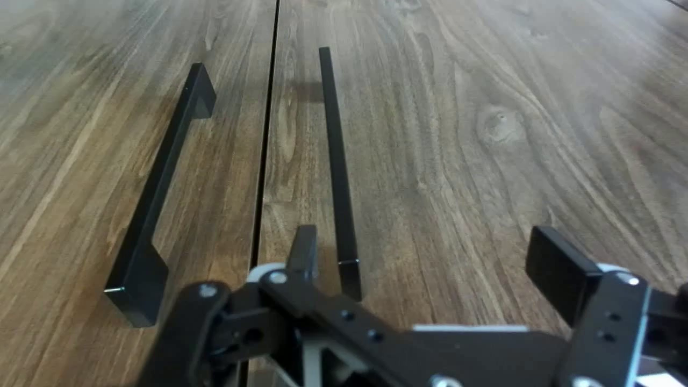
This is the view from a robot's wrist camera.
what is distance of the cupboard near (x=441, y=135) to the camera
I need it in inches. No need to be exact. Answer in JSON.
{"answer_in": 11}
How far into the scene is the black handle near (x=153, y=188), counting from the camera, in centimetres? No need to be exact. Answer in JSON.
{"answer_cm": 22}
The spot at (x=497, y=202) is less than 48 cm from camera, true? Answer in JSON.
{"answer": true}
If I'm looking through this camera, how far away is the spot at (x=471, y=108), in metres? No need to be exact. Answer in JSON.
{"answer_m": 0.31}
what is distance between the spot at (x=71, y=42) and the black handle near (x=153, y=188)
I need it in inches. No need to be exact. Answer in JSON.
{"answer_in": 15}
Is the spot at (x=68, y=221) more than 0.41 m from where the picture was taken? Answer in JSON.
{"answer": false}
